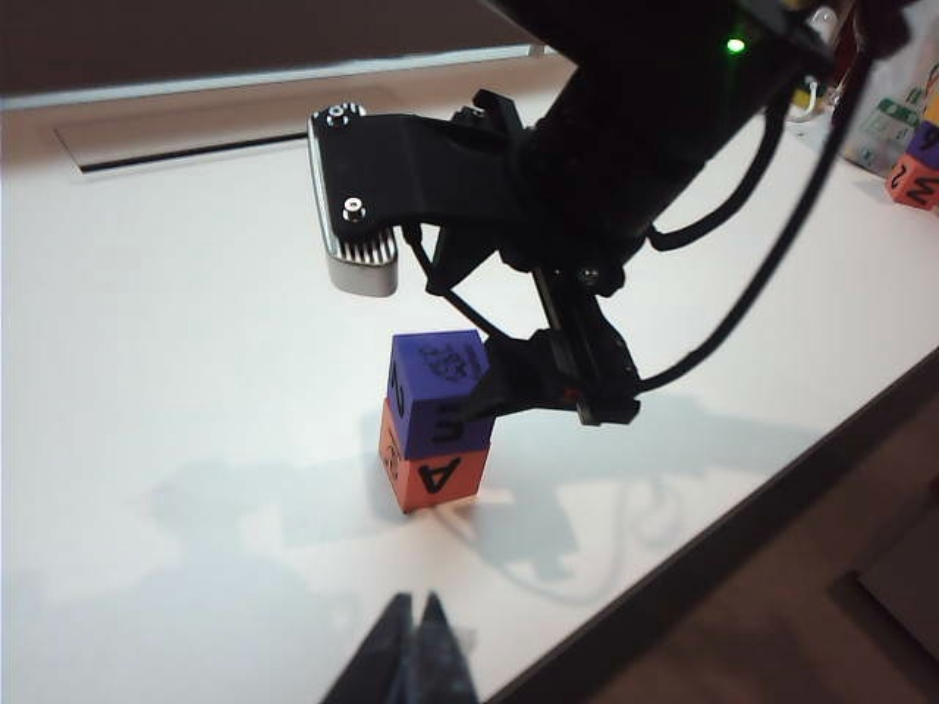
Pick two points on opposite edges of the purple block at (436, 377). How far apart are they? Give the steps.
True size ≈ 6.9 cm
Edge pixels: (432, 332), (445, 454)
Size in pixels = √((445 - 432)² + (454 - 332)²) = 123 px
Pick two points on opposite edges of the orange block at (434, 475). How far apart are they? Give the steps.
True size ≈ 6.7 cm
Edge pixels: (378, 447), (473, 494)
Size in pixels = √((473 - 378)² + (494 - 447)²) = 106 px
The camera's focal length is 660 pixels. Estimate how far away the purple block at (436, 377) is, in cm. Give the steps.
Distance = focal length · true size / size in pixels = 660 · 6.9 / 123 = 37.0 cm
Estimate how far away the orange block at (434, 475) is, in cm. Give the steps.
Distance = focal length · true size / size in pixels = 660 · 6.7 / 106 = 41.7 cm
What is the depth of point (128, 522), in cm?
36.9
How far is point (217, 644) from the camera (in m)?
0.332
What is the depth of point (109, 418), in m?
0.415
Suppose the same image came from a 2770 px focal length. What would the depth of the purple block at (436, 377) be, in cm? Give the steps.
Distance = focal length · true size / size in pixels = 2770 · 6.9 / 123 = 155.4 cm
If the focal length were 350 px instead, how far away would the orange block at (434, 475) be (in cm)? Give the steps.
Distance = focal length · true size / size in pixels = 350 · 6.7 / 106 = 22.1 cm
